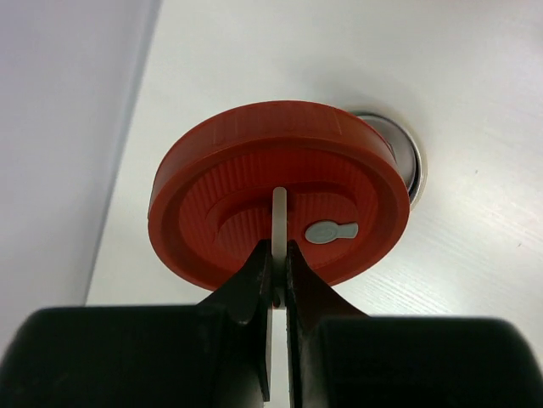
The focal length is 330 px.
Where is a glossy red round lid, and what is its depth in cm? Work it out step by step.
Location: (217, 178)
Endpoints: (151, 199), (405, 188)
Size in pixels = √((405 − 151)² + (199 − 188)²) = 254 px
Physical size ≈ 9.4 cm
Depth = focal length × physical size ÷ size in pixels = 330 × 9.4 ÷ 254 = 12.2 cm
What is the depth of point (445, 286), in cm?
33.5
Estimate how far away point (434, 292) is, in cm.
34.1
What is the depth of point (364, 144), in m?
0.111
